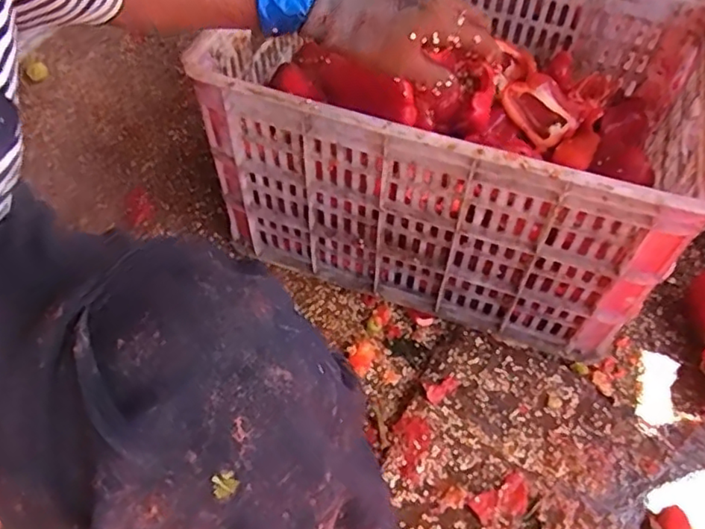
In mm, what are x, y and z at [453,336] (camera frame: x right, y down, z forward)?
(121, 86, 704)

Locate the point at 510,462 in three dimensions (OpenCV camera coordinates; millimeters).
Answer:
(165, 206, 612)

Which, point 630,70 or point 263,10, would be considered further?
point 630,70

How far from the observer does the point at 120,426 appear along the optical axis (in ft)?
0.576

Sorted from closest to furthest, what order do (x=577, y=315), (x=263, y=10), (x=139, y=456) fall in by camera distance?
(x=139, y=456) → (x=263, y=10) → (x=577, y=315)

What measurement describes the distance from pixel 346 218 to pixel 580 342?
0.979 feet

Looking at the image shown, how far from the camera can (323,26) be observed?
1.420 feet

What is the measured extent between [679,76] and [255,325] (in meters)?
0.690

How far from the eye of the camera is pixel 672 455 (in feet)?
2.044

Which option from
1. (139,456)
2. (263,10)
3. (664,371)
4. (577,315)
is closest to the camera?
(139,456)

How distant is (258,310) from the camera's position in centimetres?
21.0

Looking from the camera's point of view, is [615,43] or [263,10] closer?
[263,10]

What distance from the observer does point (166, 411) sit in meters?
0.178

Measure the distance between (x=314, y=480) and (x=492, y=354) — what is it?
1.664 ft

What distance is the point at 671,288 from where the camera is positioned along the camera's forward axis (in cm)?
75.0

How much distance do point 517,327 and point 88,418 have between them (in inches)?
22.85

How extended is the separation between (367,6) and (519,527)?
0.497 m

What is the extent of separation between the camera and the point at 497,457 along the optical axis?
0.615 meters

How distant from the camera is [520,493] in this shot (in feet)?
1.955

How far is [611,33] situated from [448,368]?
46.9 cm

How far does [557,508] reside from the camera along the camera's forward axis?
58.9cm

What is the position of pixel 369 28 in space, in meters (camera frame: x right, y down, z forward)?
(0.013, -0.177, 0.436)
